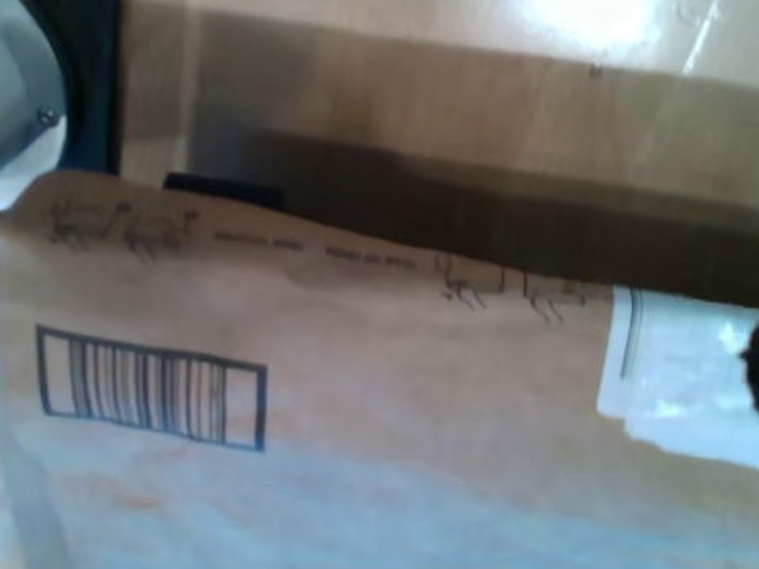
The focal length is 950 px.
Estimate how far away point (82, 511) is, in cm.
38.0
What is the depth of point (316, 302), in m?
0.283
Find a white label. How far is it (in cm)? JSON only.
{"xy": [685, 373], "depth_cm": 27.0}
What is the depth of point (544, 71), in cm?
32.9
